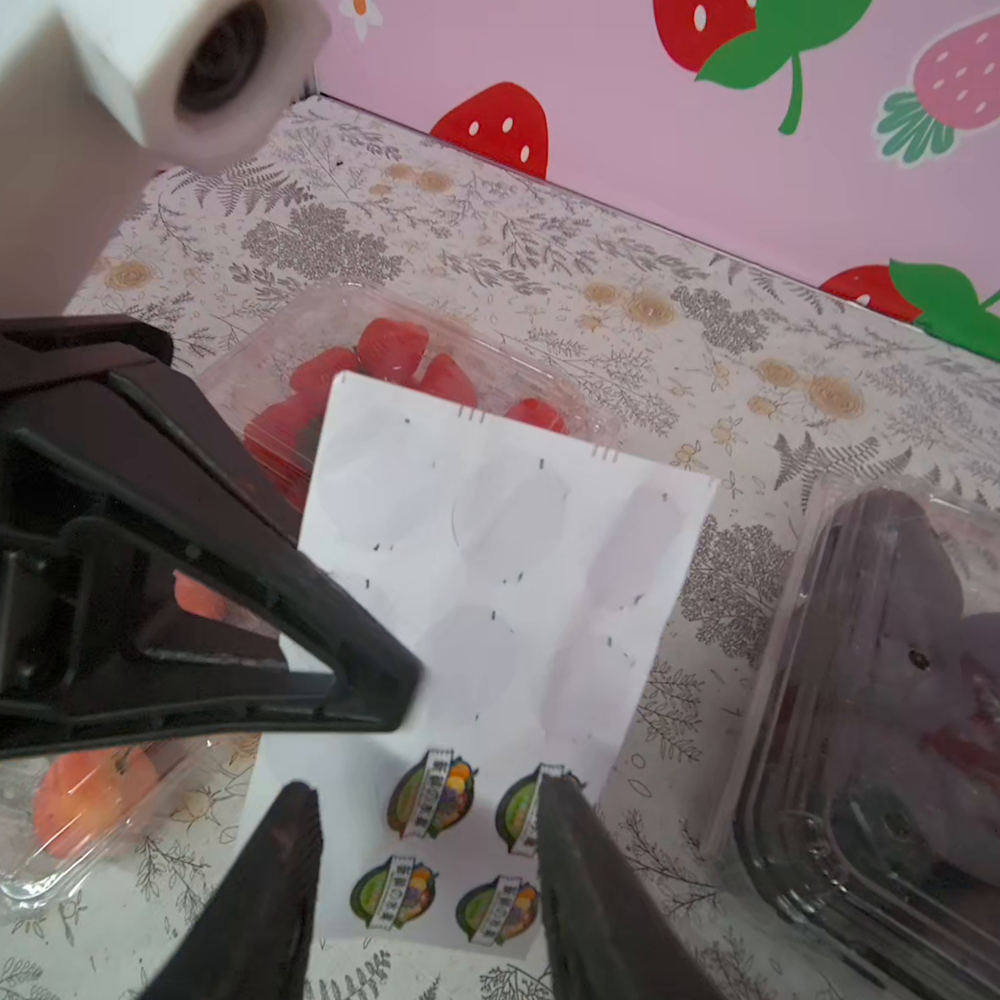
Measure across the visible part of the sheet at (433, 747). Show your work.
Actual size ≈ 11.2 cm
Edge pixels: (378, 937), (527, 425)
Size in pixels = √((527 - 378)² + (937 - 425)²) = 533 px
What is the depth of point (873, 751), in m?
0.200
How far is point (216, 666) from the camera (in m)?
0.115
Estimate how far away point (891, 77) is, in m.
0.411
